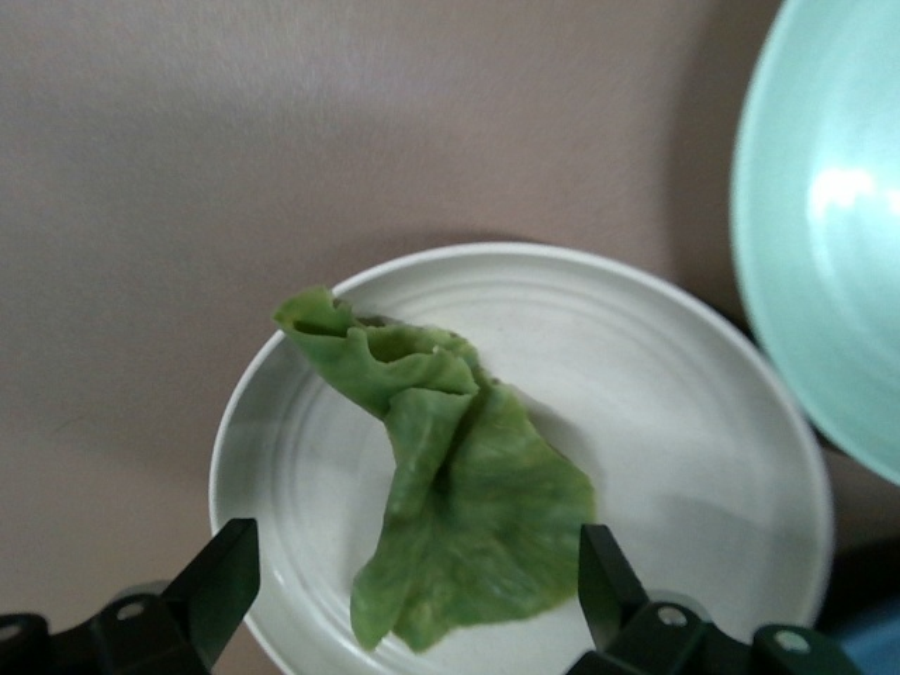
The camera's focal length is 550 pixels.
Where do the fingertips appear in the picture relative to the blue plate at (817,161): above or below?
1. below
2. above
1.
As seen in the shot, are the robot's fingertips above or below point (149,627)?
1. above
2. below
1.
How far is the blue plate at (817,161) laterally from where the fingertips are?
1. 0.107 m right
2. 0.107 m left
1.
